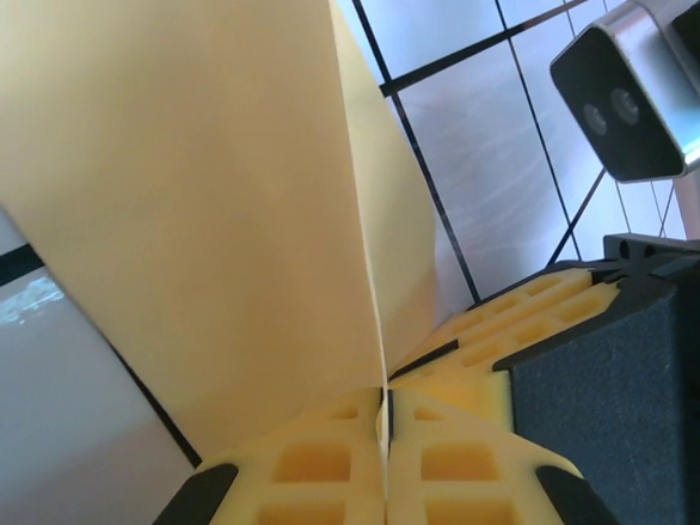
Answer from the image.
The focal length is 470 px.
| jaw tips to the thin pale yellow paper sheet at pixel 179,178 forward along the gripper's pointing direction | 1.7 cm |
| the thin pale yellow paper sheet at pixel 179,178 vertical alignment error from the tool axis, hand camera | Up by 4.3 cm |
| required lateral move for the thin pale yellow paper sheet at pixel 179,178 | Left |
